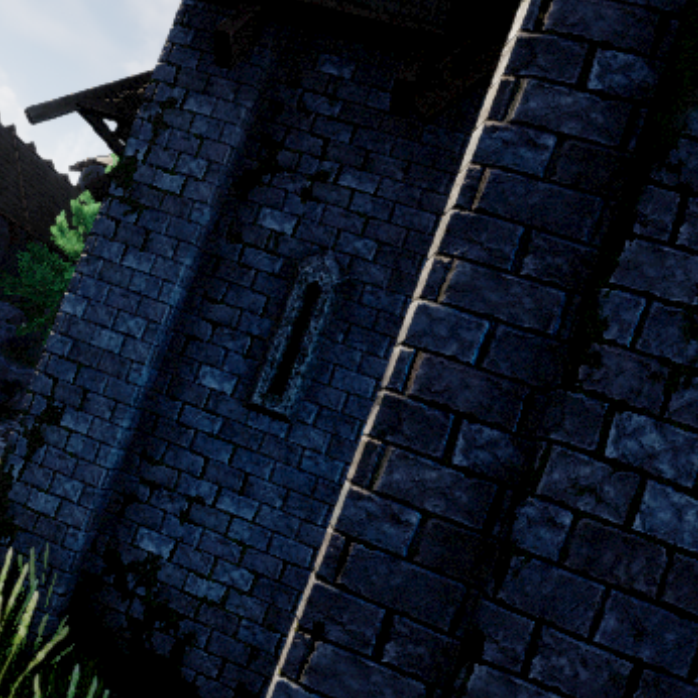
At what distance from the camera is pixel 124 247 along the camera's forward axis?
221 inches

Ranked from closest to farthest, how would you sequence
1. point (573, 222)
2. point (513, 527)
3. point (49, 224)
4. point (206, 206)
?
point (513, 527) → point (573, 222) → point (206, 206) → point (49, 224)

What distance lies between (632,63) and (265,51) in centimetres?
402

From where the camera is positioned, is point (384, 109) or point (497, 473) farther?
point (384, 109)

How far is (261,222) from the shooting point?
578 cm

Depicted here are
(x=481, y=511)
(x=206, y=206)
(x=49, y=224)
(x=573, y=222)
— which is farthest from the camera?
(x=49, y=224)

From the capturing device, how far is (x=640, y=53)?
8.52ft

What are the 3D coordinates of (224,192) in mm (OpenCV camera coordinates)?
(-1125, -1378, 5809)

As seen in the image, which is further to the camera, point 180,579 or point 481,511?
point 180,579

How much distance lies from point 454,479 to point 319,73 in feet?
15.5

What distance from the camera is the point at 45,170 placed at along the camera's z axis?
2503 cm

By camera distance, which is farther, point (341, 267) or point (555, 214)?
point (341, 267)

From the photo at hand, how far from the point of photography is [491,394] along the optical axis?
7.87 feet

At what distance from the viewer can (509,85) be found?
2636 millimetres

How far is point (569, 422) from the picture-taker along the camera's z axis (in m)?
2.17

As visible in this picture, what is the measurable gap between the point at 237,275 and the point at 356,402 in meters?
1.54

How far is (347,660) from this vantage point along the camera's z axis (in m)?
2.25

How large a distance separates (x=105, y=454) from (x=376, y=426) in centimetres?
363

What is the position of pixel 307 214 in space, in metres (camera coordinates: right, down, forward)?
(-0.38, -1.16, 5.77)

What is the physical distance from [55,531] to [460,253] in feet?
14.4

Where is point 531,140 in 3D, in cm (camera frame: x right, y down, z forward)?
(68, -78, 256)

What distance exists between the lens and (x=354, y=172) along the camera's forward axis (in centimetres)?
581

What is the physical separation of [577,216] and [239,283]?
3682 mm
